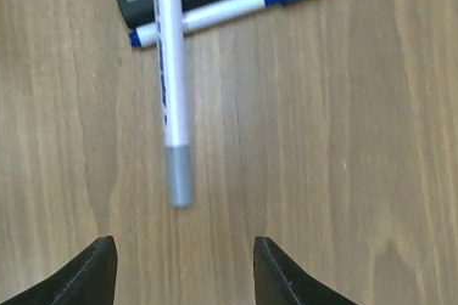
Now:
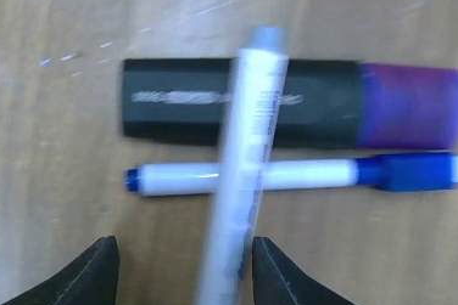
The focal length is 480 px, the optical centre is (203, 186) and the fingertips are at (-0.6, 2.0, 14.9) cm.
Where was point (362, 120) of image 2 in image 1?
out of view
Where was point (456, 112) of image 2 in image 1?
out of view
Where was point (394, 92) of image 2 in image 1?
out of view
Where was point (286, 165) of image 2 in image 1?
[219, 7]
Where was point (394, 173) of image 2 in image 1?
out of view
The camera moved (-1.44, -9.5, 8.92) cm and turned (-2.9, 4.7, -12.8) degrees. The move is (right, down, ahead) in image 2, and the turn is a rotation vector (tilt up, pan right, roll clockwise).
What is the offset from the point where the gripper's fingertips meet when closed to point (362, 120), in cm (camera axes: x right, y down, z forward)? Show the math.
In image 1: out of view, so can't triangulate
Depth by eye: about 14.5 cm
Right of the camera = (x - centre x) * depth / focal length = (362 - 203) * 14.5 / 480 = 4.8 cm
Down from the camera = (y - centre y) * depth / focal length = (120 - 186) * 14.5 / 480 = -2.0 cm
From the fingertips = (right, down, depth) - fingertips = (4.8, -2.0, 14.5) - (-0.6, 2.0, 14.9) = (5.4, -4.0, -0.4) cm
Between the fingers? no
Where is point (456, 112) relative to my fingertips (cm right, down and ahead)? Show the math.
In image 1: out of view, so can't triangulate
Depth by eye: about 14.7 cm
Right of the camera = (x - centre x) * depth / focal length = (456 - 203) * 14.7 / 480 = 7.7 cm
Down from the camera = (y - centre y) * depth / focal length = (112 - 186) * 14.7 / 480 = -2.3 cm
From the fingertips = (right, down, depth) - fingertips = (7.7, -2.3, 14.7) - (-0.6, 2.0, 14.9) = (8.3, -4.3, -0.2) cm
Between the fingers? no
